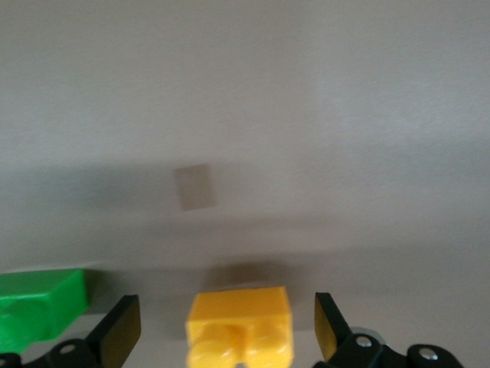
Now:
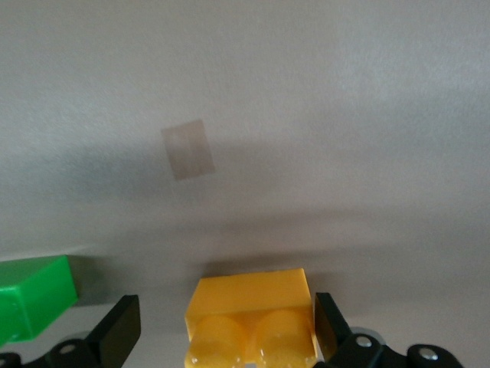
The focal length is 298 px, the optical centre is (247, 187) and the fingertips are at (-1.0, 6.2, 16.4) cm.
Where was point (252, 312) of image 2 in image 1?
[241, 321]
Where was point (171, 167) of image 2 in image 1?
[180, 199]
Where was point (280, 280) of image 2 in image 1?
[264, 296]
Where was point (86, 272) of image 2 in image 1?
[99, 284]
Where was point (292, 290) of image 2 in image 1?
[274, 304]
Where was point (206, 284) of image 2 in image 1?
[203, 298]
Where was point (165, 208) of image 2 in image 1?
[172, 231]
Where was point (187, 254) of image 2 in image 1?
[189, 268]
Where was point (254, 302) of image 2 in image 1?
[243, 313]
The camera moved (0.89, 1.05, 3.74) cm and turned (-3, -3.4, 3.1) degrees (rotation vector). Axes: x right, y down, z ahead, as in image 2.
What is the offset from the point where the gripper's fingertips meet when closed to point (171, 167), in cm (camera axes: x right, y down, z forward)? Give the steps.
Match in image 1: (180, 199)
Lens distortion: small
With the camera's turn undone = (180, 199) rotated by (3, 3.4, -3.1) degrees = (199, 186)
Parallax in x = 199 − 171 = 28 px
Pixels from centre = 199 − 247 = -48 px
Depth = (focal length × move right − pixels from centre × move ahead) ÷ parallax = (298 × 0.89 − (-48) × 3.74) ÷ 28 = (265.22 − (-179.52)) ÷ 28 = 444.74 ÷ 28 = 15.9 cm
Right of the camera = (x − centre x) × depth ÷ focal length = (171 − 247) × 15.9 ÷ 298 = -4.1 cm
Down from the camera = (y − centre y) × depth ÷ focal length = (167 − 187) × 15.9 ÷ 298 = -1.1 cm
Offset = (right, down, depth) − fingertips = (-4.1, -1.1, 15.9) − (-1.0, 6.2, 16.4) = (-3.1, -7.3, -0.5) cm
Between the fingers? no
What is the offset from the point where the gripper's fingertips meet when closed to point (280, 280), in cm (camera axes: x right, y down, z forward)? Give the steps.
Match in image 1: (264, 296)
Lens distortion: small
With the camera's turn undone = (264, 296) rotated by (3, 3.4, -3.1) degrees = (287, 278)
Parallax in x = 287 − 280 = 7 px, too small to triangulate
Estimated depth ≈ 16.3 cm
Right of the camera = (x − centre x) × depth ÷ focal length = (280 − 247) × 16.3 ÷ 298 = 1.8 cm
Down from the camera = (y − centre y) × depth ÷ focal length = (280 − 187) × 16.3 ÷ 298 = 5.1 cm
Offset = (right, down, depth) − fingertips = (1.8, 5.1, 16.3) − (-1.0, 6.2, 16.4) = (2.8, -1.1, -0.1) cm
Between the fingers? maybe
